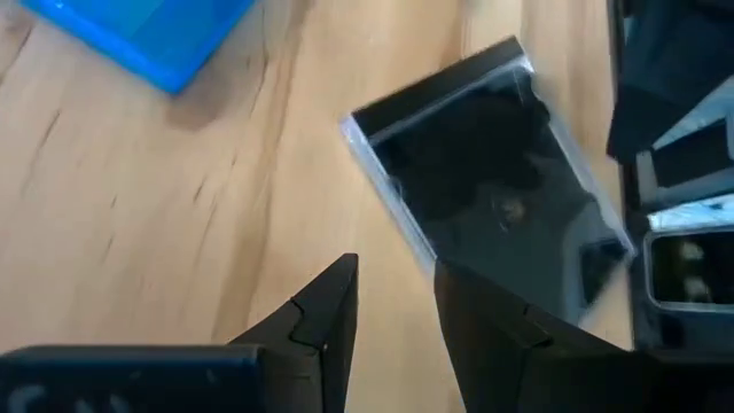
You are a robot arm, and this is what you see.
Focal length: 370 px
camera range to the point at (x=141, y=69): 11.5 centimetres
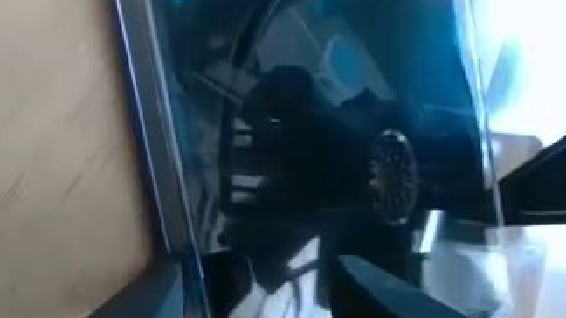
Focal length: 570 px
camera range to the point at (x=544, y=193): 21.6 centimetres
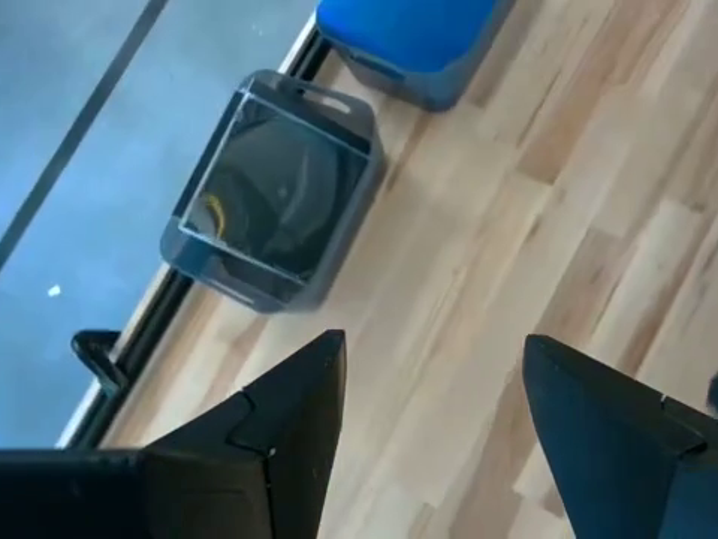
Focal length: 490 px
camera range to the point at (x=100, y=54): 193.5 centimetres
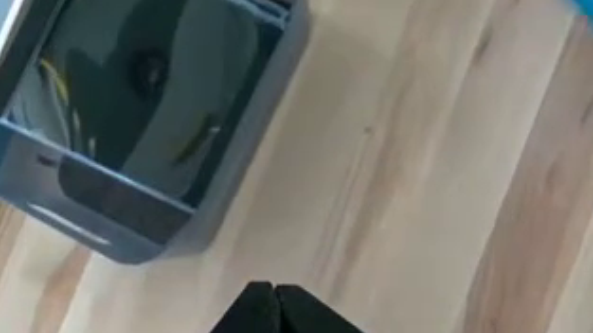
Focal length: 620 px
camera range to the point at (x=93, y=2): 35.3 centimetres
